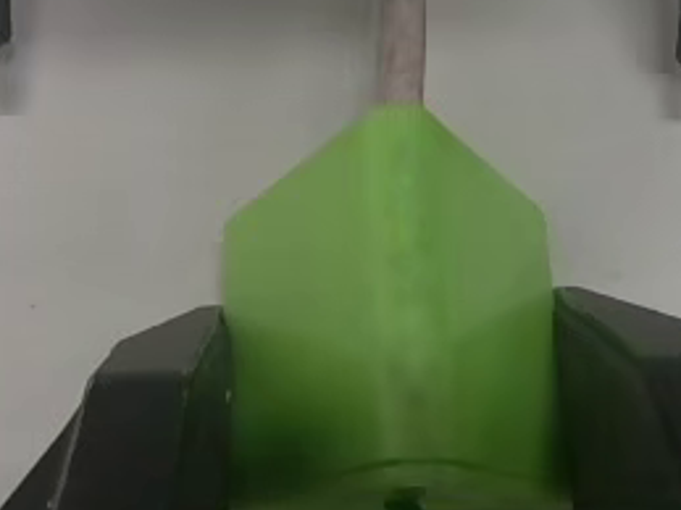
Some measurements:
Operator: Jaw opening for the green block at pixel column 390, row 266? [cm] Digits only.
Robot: 2.9
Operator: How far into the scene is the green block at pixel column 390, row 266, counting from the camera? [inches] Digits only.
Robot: 3.3
